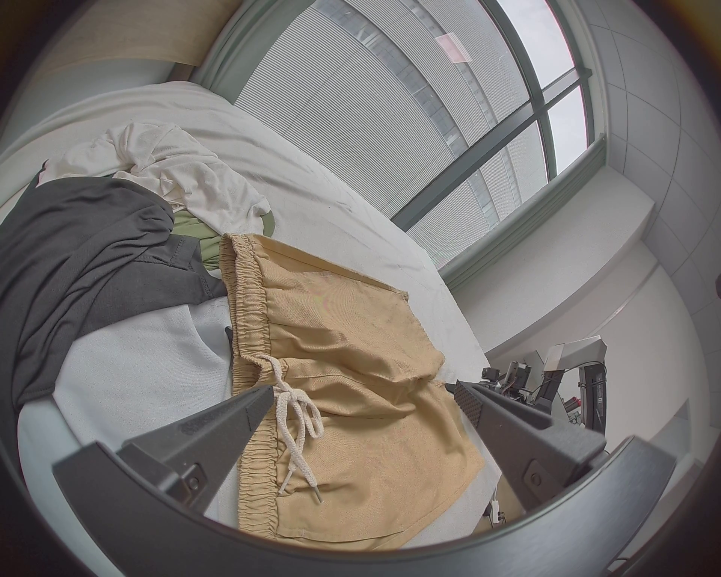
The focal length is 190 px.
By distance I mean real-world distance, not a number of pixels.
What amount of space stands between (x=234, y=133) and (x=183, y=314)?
0.60m

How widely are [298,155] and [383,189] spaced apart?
71.2 cm

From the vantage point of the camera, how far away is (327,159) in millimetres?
1023

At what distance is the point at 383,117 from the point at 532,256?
187.3 cm

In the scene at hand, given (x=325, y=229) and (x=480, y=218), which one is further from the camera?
(x=480, y=218)

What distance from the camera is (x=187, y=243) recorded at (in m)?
0.17

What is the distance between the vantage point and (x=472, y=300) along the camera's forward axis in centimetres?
191.1

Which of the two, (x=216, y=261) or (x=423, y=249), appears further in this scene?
(x=423, y=249)

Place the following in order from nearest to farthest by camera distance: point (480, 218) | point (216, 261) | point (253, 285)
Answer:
1. point (253, 285)
2. point (216, 261)
3. point (480, 218)

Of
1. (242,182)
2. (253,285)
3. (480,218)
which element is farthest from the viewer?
(480,218)

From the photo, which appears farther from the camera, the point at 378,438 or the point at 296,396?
the point at 378,438

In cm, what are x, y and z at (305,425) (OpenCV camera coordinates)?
(-4.9, 12.3, 15.1)

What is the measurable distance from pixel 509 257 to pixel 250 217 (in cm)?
229.3

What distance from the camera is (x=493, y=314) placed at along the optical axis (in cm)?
173.3

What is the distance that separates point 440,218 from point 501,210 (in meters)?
0.68

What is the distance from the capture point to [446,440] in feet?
0.94

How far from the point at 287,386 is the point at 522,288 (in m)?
2.21

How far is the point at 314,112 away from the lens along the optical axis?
31.58 inches

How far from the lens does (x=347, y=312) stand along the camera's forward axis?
1.084ft

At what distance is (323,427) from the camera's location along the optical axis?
0.17 meters

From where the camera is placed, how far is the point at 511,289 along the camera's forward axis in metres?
1.67

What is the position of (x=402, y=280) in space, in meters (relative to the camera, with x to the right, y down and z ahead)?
(0.142, -0.029, 0.643)

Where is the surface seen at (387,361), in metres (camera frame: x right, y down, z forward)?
(0.036, 0.095, 0.244)
